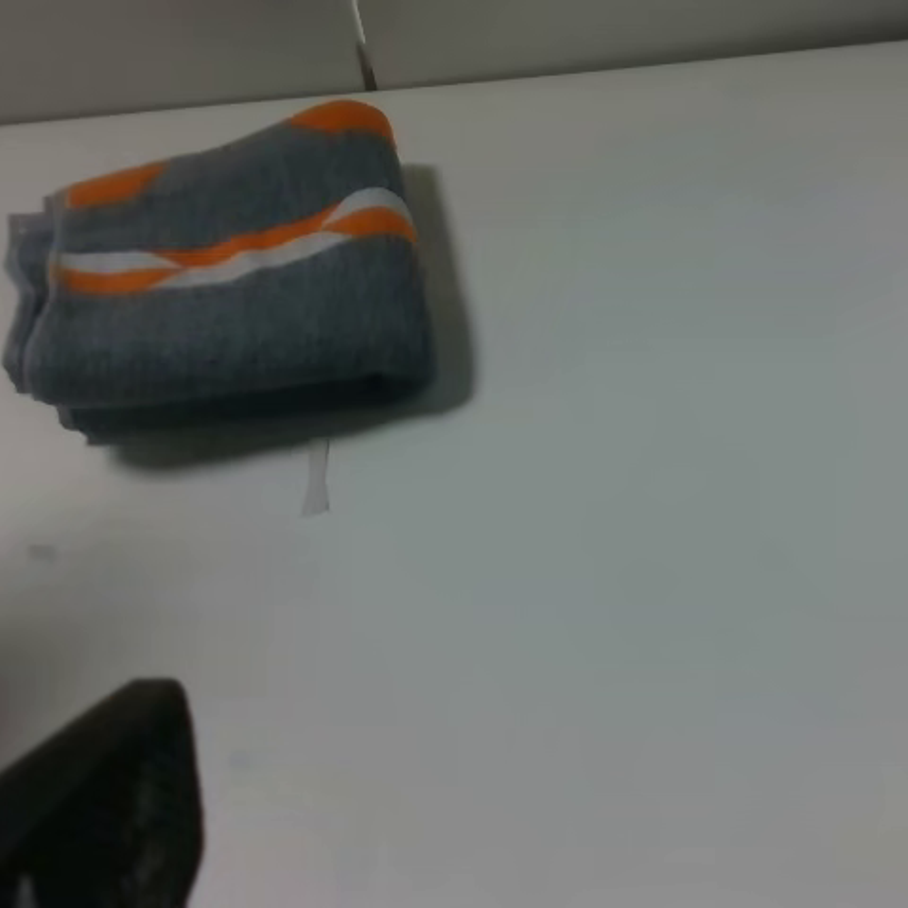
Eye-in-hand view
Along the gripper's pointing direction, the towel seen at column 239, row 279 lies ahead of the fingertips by 40 cm.
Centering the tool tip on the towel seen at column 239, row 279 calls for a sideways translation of 16 cm left.
